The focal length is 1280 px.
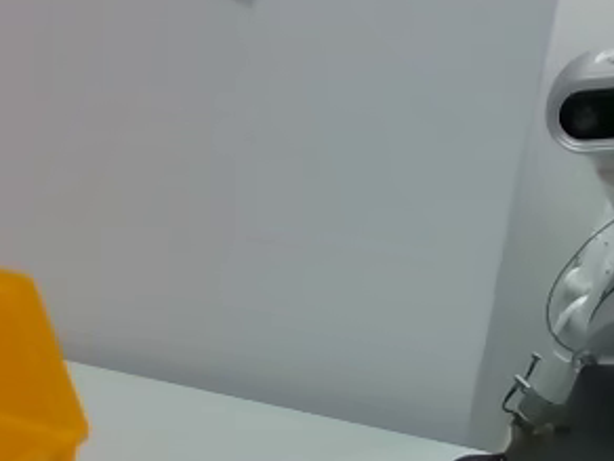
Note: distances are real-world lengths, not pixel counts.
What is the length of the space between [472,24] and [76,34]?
0.828ft

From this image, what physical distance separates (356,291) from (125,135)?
18.3 centimetres

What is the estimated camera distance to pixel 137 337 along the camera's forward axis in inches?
34.12

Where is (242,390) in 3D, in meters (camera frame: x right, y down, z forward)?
(-0.044, 0.109, 0.865)

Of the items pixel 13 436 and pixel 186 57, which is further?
pixel 186 57

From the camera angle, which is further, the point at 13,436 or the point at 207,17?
the point at 207,17

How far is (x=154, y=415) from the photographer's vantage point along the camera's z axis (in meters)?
0.767

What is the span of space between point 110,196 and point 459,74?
0.241 meters

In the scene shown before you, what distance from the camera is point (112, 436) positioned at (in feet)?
2.347

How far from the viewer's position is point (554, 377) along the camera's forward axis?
2.016 meters

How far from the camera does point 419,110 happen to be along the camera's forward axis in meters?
0.824

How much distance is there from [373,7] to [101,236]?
233 mm

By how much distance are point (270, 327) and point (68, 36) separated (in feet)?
0.754

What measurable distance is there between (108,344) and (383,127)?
238 mm

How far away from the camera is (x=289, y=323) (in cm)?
85.4

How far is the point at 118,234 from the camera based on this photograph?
85.7cm

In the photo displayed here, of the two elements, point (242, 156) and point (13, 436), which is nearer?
point (13, 436)

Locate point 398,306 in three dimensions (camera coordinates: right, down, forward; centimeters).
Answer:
(6.0, 5.0, 84.5)

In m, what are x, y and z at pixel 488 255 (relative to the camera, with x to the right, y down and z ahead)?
(0.118, 0.017, 0.835)

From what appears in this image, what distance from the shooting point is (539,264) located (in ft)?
8.617

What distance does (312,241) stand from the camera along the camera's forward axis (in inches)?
33.21
